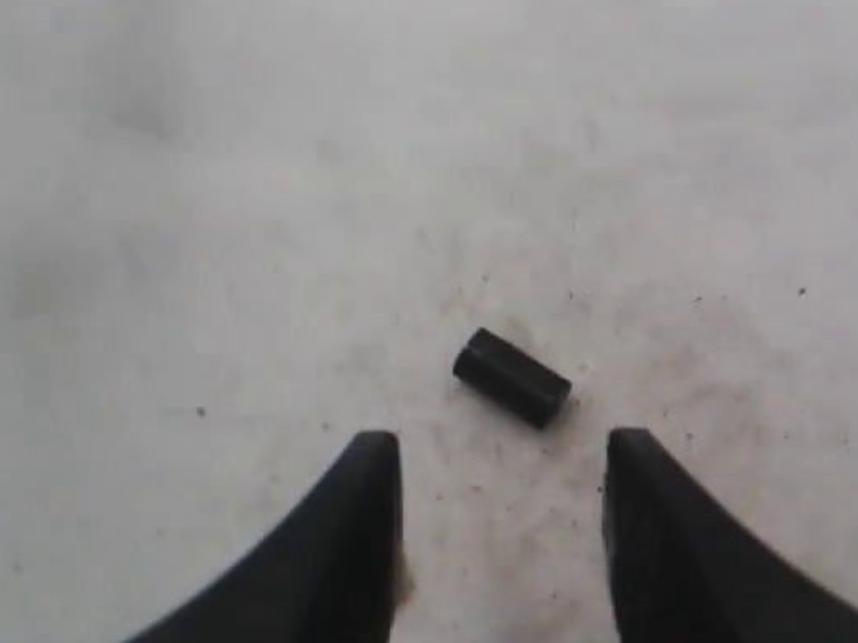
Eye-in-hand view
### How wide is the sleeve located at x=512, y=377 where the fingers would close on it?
I'd estimate 1.9 cm.

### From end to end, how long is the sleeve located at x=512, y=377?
3.8 cm, roughly.

